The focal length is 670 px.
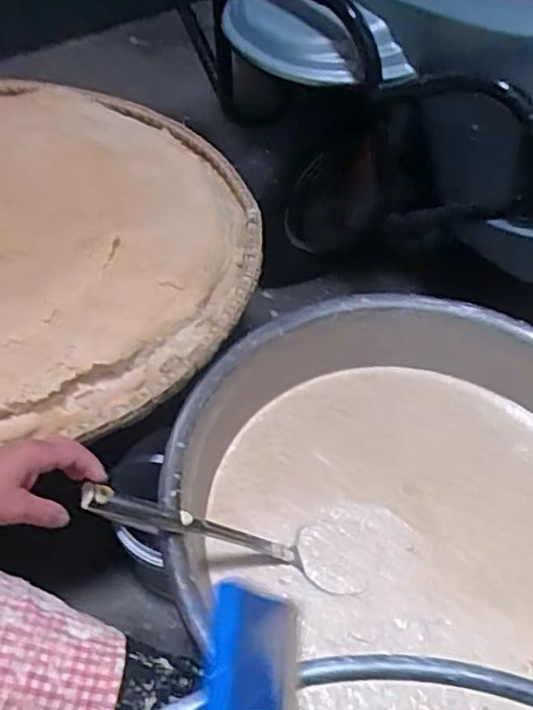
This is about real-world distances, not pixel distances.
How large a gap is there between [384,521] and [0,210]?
2.240 ft

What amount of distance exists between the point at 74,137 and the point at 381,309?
605 mm

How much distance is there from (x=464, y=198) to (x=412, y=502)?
525 mm

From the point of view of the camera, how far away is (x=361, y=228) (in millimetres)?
1355

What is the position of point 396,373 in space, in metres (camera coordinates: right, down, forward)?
(0.189, 0.027, 0.966)

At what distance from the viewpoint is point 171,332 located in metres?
0.84

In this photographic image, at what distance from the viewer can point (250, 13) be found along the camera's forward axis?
47.25 inches

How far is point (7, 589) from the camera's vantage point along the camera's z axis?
551 millimetres

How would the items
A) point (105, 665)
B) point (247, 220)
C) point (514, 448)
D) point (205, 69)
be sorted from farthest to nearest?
1. point (205, 69)
2. point (247, 220)
3. point (514, 448)
4. point (105, 665)

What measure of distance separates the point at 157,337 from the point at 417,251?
2.268 feet

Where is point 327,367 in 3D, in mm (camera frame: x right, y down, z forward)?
(88, 19, 962)

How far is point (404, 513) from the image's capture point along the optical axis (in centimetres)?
83.3

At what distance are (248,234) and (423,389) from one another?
0.35m

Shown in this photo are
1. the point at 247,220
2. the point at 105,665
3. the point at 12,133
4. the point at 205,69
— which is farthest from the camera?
the point at 205,69

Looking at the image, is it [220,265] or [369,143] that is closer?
[220,265]

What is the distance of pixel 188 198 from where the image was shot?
1.05m

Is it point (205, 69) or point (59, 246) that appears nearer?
point (59, 246)

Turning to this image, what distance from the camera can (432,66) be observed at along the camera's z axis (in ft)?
3.65

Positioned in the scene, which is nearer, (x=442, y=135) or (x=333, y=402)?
(x=333, y=402)

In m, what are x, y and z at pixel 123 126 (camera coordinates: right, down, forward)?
(-0.246, -0.394, 1.162)

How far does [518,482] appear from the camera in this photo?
2.835 ft

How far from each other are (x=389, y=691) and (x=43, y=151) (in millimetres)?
944

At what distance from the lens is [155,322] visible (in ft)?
2.71
